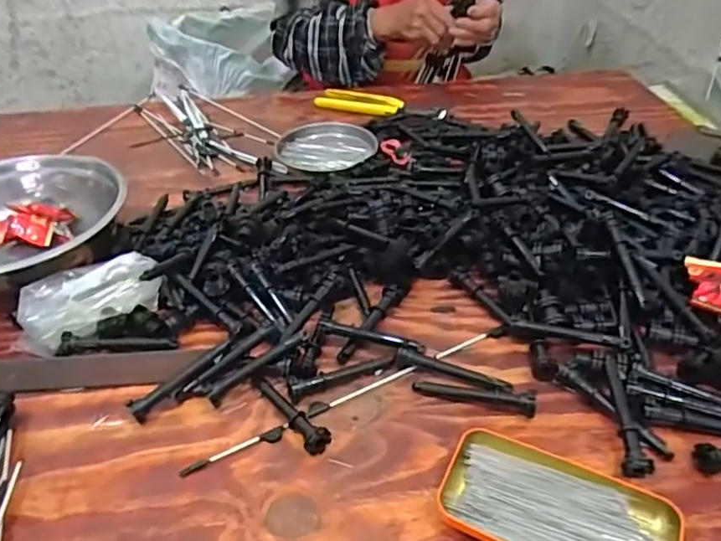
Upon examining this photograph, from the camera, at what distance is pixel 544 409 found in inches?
18.19

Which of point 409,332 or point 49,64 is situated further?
point 49,64

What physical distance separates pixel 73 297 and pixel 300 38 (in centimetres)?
84.1

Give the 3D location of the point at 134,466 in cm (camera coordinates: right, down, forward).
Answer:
(-16.8, 14.5, 42.9)

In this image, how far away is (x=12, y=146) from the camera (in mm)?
945

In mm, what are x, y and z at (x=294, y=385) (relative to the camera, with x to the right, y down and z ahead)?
(-54, 93, 468)

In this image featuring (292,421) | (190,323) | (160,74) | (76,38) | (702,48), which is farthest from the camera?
(76,38)

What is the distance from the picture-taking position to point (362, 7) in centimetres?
112.8

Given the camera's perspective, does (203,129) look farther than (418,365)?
Yes

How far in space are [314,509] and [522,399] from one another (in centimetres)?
17.7

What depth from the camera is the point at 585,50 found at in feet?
5.802

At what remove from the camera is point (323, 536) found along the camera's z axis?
386 millimetres

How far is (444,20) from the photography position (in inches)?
41.53

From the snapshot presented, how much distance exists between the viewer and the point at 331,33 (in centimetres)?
114.8

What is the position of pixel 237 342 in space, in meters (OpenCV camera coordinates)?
(-0.105, 0.061, 0.493)

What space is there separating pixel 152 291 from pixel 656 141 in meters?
0.684

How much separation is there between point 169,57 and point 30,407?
122.6cm

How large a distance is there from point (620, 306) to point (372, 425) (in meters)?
0.248

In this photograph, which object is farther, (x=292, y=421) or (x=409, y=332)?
(x=409, y=332)

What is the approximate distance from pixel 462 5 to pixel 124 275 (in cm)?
78.5

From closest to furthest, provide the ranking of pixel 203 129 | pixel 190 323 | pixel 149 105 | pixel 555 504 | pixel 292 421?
1. pixel 555 504
2. pixel 292 421
3. pixel 190 323
4. pixel 203 129
5. pixel 149 105

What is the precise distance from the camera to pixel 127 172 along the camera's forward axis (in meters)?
0.799

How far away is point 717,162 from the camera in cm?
76.0
